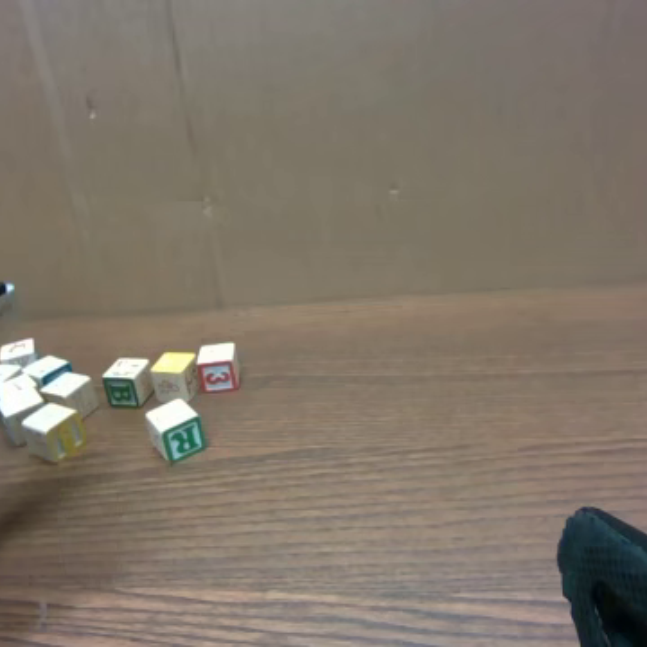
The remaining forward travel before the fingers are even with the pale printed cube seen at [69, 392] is 13 inches.
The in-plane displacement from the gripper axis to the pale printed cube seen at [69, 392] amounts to 7 inches to the left and 7 inches down.
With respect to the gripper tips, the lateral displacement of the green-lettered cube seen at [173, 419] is 3 inches to the left.
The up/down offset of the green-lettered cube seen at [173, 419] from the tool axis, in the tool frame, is 6 inches down.
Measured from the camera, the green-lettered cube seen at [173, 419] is 16 inches away.
